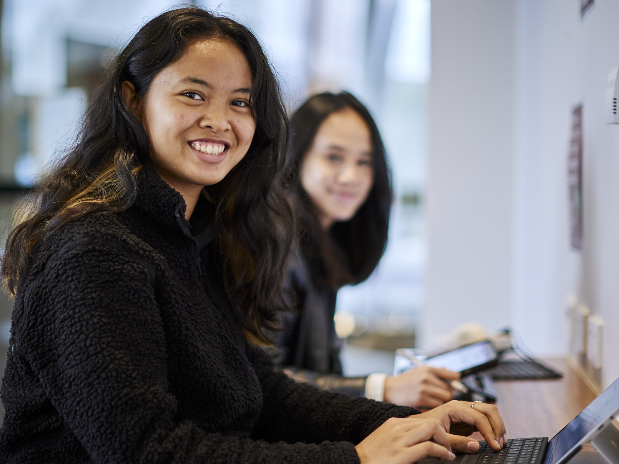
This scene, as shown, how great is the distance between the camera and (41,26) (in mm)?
3309

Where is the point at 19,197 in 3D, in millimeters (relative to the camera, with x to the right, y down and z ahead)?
(-1417, -167, 3136)

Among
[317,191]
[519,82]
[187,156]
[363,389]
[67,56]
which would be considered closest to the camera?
[187,156]

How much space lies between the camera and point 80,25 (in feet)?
11.3

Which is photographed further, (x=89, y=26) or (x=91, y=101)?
(x=89, y=26)

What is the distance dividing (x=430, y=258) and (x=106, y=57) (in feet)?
6.72

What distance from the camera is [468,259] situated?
9.62 feet

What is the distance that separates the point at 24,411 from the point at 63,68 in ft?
9.17

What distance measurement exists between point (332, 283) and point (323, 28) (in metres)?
3.96

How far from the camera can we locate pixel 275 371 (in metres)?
1.37

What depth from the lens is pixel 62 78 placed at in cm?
337

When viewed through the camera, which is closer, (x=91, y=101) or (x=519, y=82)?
(x=91, y=101)

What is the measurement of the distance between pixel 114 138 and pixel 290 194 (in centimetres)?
58

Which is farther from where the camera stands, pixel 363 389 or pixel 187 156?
pixel 363 389

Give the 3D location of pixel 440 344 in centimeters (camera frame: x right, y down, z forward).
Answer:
(42, 36, 206)

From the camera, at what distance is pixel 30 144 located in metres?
3.24

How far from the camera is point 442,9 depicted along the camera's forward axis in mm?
2885

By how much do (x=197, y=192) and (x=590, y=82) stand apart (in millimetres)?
949

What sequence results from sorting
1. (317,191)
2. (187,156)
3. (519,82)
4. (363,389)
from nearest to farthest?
(187,156) < (363,389) < (317,191) < (519,82)

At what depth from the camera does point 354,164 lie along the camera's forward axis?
2.09 meters

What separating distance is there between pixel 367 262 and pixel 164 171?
1.12m

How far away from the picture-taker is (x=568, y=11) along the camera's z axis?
1811mm

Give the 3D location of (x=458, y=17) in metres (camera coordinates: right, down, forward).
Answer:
(0.65, -0.94, 2.88)
